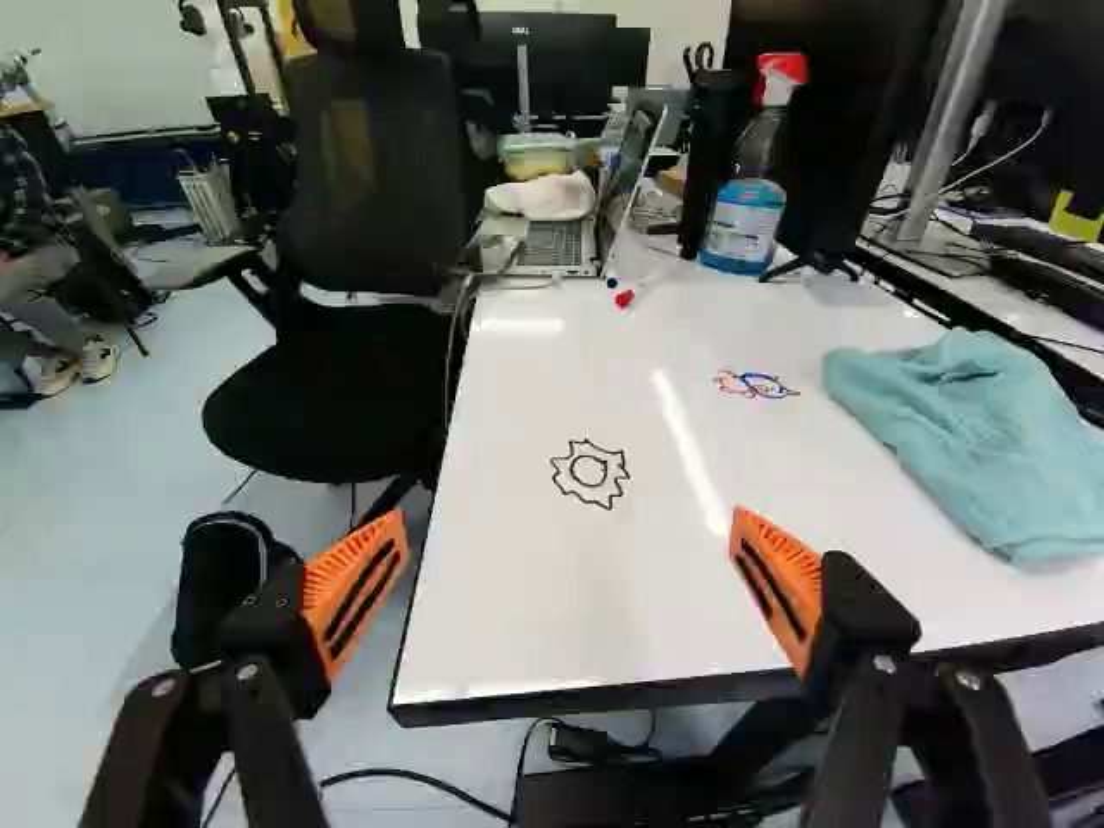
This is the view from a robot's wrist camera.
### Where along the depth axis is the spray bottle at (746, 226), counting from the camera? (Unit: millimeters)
Approximately 614 mm.

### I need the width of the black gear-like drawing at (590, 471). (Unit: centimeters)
Best guess: 6.0 cm.

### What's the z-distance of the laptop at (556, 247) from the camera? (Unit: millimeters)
Maybe 706 mm.

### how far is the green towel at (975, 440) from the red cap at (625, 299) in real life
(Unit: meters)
roughly 0.386 m

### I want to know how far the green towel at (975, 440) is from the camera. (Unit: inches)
The depth is 12.6 in.

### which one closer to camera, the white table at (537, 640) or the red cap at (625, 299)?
The white table.

